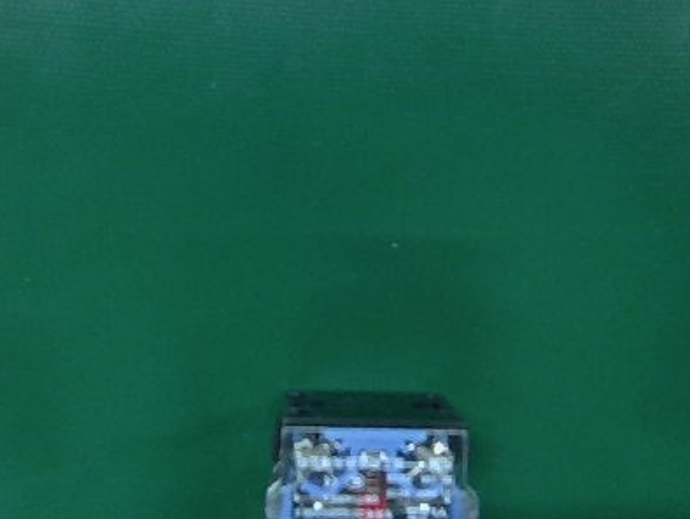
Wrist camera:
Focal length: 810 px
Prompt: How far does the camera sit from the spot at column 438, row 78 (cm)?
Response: 15.7

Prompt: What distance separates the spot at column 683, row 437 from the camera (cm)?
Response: 16.4

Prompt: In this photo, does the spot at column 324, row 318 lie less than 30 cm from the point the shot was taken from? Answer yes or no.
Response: yes

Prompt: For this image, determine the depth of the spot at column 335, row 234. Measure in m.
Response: 0.158

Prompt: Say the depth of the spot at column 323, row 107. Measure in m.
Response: 0.156

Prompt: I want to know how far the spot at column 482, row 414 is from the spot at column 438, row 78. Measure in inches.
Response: 2.6

